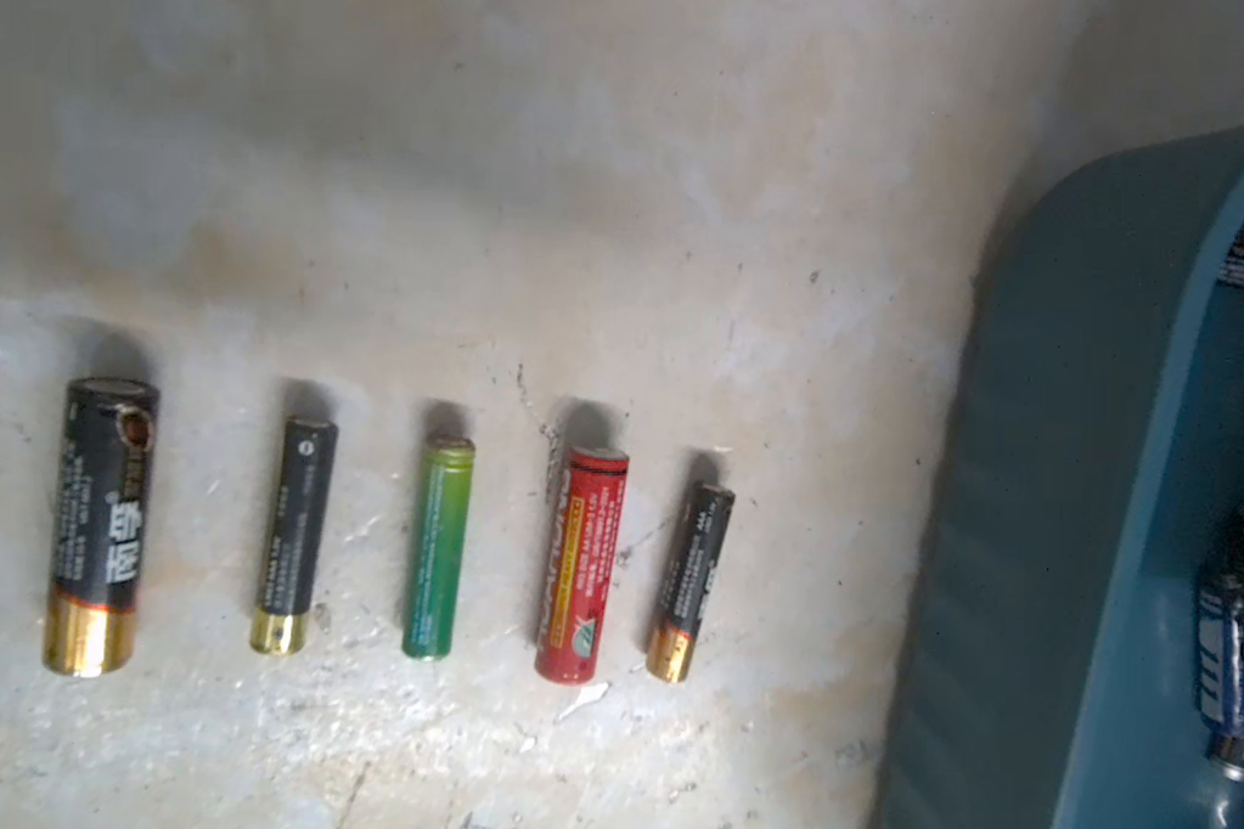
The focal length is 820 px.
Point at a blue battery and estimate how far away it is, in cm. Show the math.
Location: (1223, 598)
Endpoints: (1226, 571), (1229, 735)
Span in the image = sqrt((1229 - 1226)**2 + (735 - 571)**2) = 164 px
Actual span ~ 5.1 cm
Depth = focal length * actual span / span in the image = 820 * 5.1 / 164 = 25.5 cm
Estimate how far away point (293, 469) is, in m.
0.151
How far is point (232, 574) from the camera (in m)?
0.160
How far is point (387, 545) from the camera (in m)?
0.169
